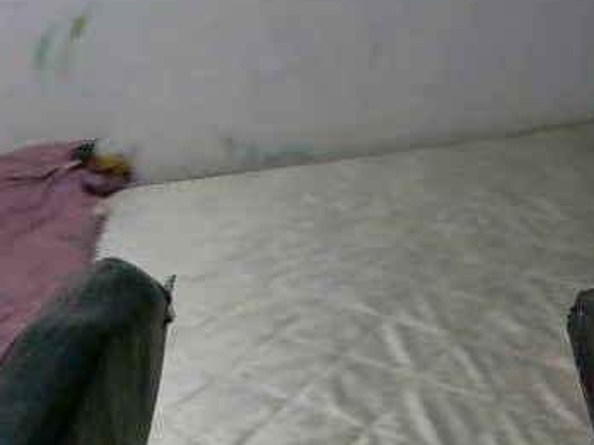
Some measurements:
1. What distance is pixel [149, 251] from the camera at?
Maybe 109.2 centimetres.
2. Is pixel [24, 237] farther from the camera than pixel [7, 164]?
nope
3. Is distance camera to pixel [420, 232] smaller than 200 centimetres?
yep
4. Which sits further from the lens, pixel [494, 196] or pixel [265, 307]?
I think pixel [494, 196].
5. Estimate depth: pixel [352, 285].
It's 93.5 centimetres away.
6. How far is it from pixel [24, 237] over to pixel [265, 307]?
About 45.5 centimetres.
